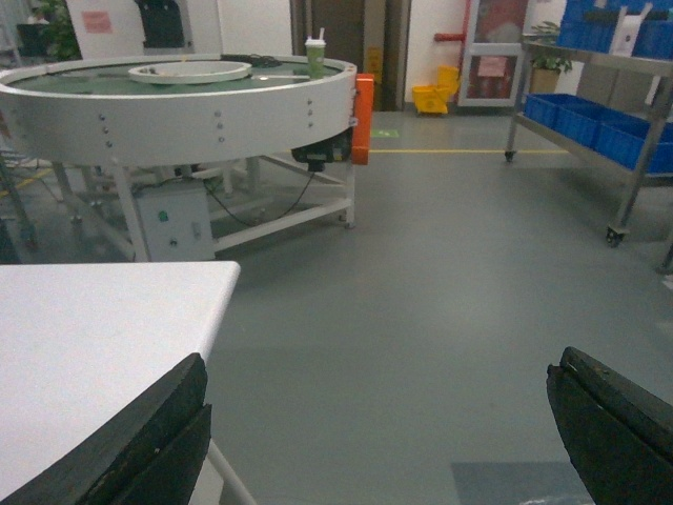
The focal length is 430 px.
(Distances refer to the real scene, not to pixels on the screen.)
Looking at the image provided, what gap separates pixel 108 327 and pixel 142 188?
1.304 m

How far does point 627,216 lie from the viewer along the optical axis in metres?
2.215

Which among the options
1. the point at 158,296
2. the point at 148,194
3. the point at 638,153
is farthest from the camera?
the point at 638,153

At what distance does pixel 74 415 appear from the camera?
1.305ft

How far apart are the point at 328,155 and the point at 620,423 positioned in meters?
2.112

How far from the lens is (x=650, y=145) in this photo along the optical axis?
202.2 cm

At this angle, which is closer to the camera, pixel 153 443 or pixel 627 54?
pixel 153 443

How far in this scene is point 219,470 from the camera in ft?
2.577

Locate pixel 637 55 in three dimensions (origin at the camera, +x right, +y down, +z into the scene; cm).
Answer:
(164.2, -118.3, 239.5)

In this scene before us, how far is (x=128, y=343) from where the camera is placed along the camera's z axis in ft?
1.586

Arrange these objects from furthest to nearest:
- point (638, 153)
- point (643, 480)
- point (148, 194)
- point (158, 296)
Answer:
point (638, 153), point (148, 194), point (158, 296), point (643, 480)

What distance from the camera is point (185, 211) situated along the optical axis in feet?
5.515

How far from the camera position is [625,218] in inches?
87.35

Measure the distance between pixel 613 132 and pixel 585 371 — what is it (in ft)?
8.977

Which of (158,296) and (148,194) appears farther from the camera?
(148,194)

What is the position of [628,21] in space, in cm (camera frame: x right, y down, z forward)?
(151.2, -130.8, 228.0)

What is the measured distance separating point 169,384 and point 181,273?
1.847ft

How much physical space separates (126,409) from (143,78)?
2.216m

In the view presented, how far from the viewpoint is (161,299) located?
55.7 cm

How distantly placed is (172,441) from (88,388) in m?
0.421

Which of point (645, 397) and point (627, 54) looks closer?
point (645, 397)

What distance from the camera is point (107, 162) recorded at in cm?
148.9

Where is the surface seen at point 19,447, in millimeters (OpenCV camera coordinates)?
(-285, 160, 369)
